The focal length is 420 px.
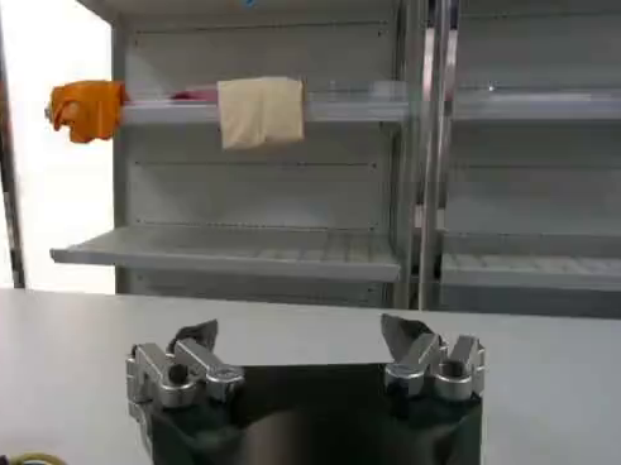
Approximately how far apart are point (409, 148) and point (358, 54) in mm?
469

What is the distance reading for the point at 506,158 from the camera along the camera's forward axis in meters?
1.27

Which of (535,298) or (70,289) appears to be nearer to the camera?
(535,298)

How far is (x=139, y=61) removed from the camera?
4.486 feet

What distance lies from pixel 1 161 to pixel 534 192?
1426 millimetres

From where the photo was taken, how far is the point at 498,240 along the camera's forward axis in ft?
4.03

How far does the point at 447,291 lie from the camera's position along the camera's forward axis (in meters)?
1.27

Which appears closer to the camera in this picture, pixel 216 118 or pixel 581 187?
pixel 216 118

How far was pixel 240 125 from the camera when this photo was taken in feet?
3.14

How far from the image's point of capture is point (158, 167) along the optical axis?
1382mm

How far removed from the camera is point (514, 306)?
1293 mm

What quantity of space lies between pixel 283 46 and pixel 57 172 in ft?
3.64

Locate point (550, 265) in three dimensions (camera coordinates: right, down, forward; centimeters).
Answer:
(55.4, 7.8, 98.6)

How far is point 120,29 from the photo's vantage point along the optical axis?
4.414ft

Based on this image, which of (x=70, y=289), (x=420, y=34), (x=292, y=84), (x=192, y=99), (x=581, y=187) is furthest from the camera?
(x=70, y=289)

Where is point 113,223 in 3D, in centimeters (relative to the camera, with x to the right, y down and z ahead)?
(-67.9, -3.2, 140.7)

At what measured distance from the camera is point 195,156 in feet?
4.46

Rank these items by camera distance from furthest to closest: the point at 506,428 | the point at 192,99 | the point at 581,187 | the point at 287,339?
the point at 581,187 → the point at 192,99 → the point at 287,339 → the point at 506,428

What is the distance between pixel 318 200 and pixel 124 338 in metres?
0.97

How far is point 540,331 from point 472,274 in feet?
1.59

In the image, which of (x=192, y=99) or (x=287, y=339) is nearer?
(x=287, y=339)

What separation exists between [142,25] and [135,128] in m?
0.33

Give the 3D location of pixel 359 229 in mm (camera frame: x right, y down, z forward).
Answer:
(155, -9, 1347)
